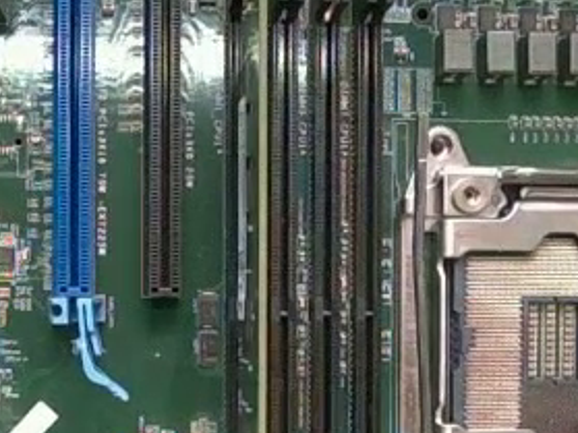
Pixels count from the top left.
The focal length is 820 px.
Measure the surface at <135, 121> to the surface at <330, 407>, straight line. They're about 82 millimeters apart.
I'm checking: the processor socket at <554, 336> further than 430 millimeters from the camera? no
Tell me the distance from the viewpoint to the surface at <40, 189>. Approximately 188 millimeters.
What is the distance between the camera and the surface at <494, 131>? The surface at <494, 131> sits about 209 millimeters away.
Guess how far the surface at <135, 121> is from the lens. Looks like 194 millimeters.
